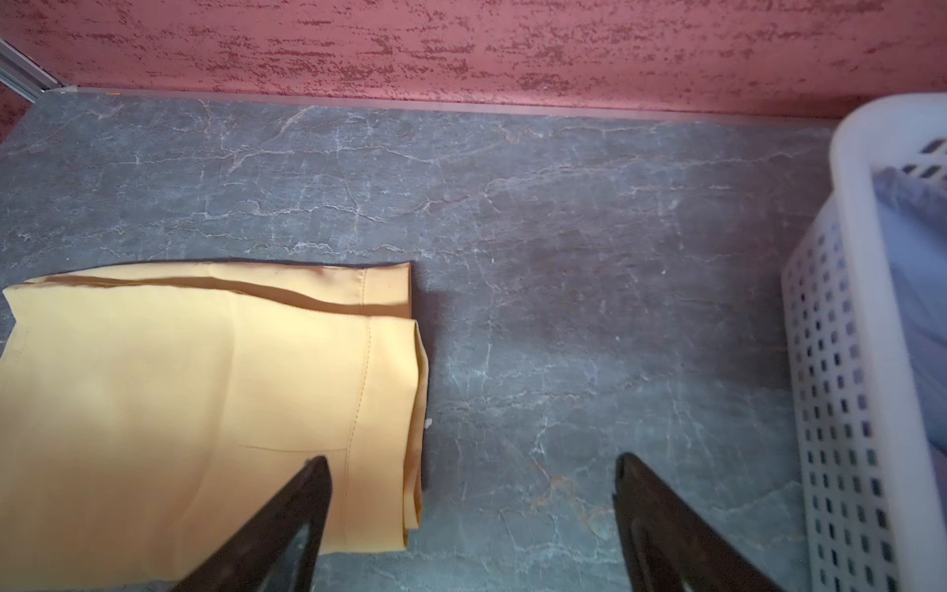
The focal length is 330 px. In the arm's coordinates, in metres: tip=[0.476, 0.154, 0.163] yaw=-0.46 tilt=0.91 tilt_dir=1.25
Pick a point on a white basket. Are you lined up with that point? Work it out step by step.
White basket: at (854, 168)
Spot straight below the gripper: (501, 461)
Error right in the picture ≈ 0.175 m
Error up in the picture ≈ 0.116 m
Picture right, in the arm's axes = (cos(yaw), sin(yaw)) = (cos(-0.46), sin(-0.46)) = (0.896, -0.444)
Picture up, in the arm's axes = (-sin(yaw), cos(yaw)) = (0.444, 0.896)
Move = error right × picture right + error up × picture up = 0.175 × (0.896, -0.444) + 0.116 × (0.444, 0.896) = (0.208, 0.026) m
Goal = tip + move = (0.476, 0.154) + (0.208, 0.026) = (0.684, 0.180) m
Length of the move = √(0.208² + 0.026²) = 0.210 m
Lined up (within 0.02 m)? 0.210 ≥ 0.02, so no
